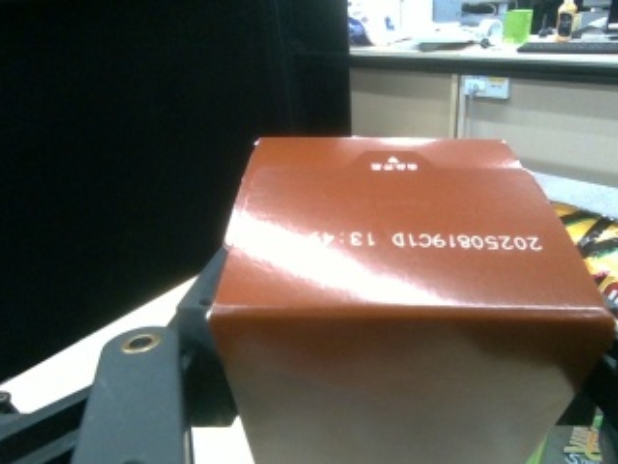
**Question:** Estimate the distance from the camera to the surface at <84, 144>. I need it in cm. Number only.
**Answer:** 110.6

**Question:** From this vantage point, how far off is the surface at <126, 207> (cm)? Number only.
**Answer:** 122.2

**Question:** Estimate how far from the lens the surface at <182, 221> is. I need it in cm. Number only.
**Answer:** 137.8

